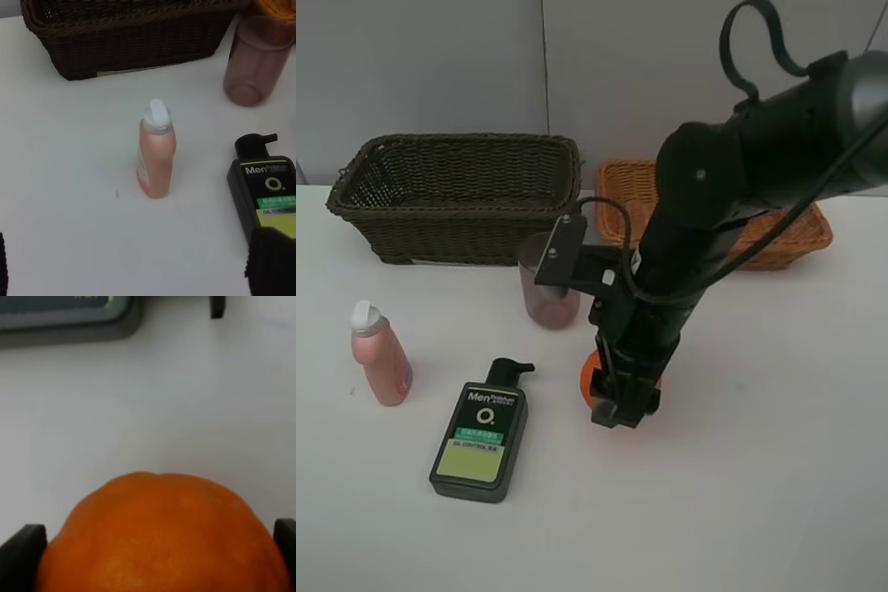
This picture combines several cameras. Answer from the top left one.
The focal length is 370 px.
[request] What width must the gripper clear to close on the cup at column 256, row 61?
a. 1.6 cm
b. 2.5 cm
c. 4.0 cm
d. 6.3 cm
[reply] d
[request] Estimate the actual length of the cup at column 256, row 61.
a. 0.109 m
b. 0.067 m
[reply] a
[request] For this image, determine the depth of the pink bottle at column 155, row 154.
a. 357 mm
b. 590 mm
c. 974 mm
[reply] a
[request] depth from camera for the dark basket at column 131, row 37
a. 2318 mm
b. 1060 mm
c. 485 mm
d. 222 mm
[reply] c
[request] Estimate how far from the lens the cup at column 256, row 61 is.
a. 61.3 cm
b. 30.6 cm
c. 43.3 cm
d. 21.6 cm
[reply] c
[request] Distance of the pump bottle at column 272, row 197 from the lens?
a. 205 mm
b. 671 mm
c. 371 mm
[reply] c
